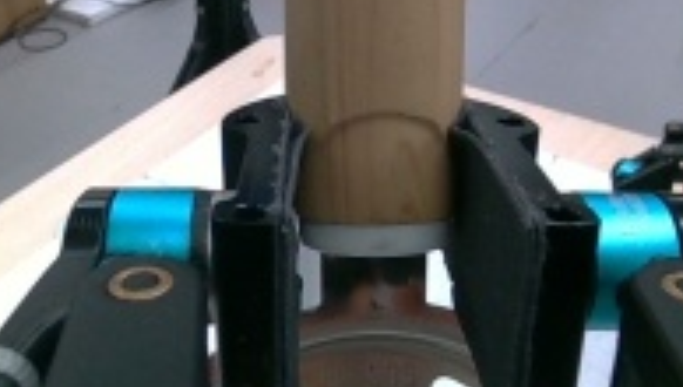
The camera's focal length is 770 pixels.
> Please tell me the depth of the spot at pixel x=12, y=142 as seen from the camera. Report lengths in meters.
around 1.72 m
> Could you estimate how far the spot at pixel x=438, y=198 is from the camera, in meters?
around 0.10 m
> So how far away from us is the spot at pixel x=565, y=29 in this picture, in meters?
around 2.33 m
